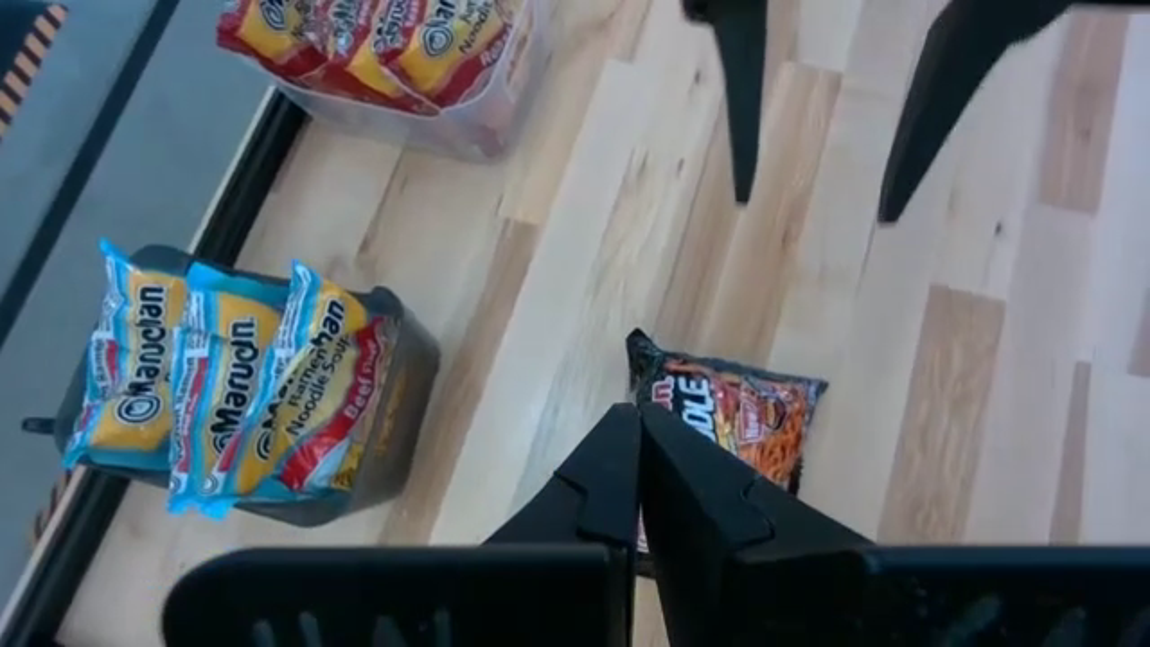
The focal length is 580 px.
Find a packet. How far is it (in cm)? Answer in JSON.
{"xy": [121, 430], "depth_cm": 32.7}
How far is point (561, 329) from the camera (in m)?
0.405
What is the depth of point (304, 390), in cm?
31.9
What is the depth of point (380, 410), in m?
0.343
